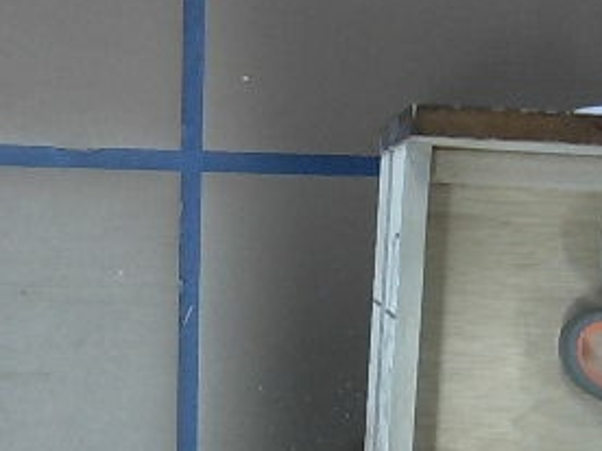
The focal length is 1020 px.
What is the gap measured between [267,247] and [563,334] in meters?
0.164

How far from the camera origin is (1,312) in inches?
19.11

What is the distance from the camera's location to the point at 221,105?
0.479 m

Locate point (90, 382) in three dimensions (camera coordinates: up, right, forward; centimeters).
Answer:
(-7.6, -10.2, 49.1)

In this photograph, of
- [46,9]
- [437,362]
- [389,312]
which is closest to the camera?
[389,312]

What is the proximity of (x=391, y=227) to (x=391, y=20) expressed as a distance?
6.54 inches

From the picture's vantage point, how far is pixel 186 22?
0.474 m

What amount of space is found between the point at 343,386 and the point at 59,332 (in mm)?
139

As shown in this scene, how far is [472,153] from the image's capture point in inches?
12.80

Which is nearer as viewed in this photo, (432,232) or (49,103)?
(432,232)

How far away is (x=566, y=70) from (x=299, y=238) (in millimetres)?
147

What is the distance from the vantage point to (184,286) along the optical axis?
1.599 ft

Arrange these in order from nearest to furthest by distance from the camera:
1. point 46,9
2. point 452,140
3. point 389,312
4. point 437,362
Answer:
point 452,140 → point 389,312 → point 437,362 → point 46,9

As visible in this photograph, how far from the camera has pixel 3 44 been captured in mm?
472

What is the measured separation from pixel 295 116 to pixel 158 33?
7.3 centimetres

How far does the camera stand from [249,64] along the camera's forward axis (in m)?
0.477

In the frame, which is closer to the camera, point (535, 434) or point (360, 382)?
point (535, 434)

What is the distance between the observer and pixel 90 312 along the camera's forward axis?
487mm

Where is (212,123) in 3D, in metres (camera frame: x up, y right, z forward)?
(0.047, -0.041, 0.480)

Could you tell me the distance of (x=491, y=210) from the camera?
375 millimetres

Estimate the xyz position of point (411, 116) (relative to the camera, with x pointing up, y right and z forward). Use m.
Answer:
(0.032, 0.033, 0.307)

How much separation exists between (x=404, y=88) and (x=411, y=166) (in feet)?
0.550
